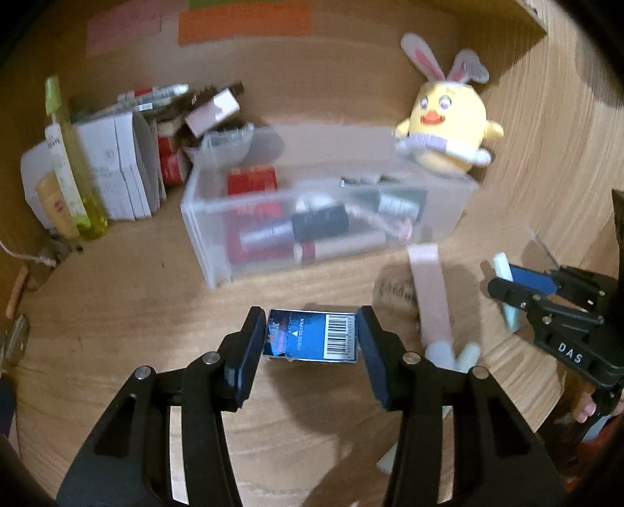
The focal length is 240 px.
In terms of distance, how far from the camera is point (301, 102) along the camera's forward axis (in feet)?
1.14

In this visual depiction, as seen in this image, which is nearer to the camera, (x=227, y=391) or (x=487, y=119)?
(x=227, y=391)

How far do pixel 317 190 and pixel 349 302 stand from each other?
86 millimetres

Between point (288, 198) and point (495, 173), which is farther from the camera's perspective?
point (495, 173)

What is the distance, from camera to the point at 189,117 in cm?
25.2

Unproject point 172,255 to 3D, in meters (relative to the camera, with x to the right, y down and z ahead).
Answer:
(-0.134, 0.003, 0.203)

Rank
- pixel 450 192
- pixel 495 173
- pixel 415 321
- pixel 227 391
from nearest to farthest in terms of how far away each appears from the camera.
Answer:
1. pixel 227 391
2. pixel 415 321
3. pixel 450 192
4. pixel 495 173

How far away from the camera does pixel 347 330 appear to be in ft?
0.39

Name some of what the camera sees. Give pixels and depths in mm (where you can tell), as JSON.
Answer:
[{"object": "yellow-green bottle", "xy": [74, 172]}, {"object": "pink tube", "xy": [429, 296], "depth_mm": 162}, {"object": "clear plastic bin", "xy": [324, 218]}, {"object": "barcode", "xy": [337, 337], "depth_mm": 115}, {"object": "small brown label", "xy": [394, 293], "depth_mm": 173}, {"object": "yellow chick plush", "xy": [449, 133], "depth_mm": 295}]

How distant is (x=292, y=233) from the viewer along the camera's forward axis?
0.17 meters

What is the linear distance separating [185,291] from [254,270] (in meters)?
0.06

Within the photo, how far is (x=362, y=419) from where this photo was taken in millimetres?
115

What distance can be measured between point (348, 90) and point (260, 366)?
0.42 meters

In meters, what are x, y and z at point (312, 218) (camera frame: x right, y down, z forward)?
(0.000, -0.023, 0.166)

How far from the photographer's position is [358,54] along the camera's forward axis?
0.986 feet

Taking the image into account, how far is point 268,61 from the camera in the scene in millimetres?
283

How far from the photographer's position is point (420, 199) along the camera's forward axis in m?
0.18

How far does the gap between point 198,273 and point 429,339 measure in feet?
0.62
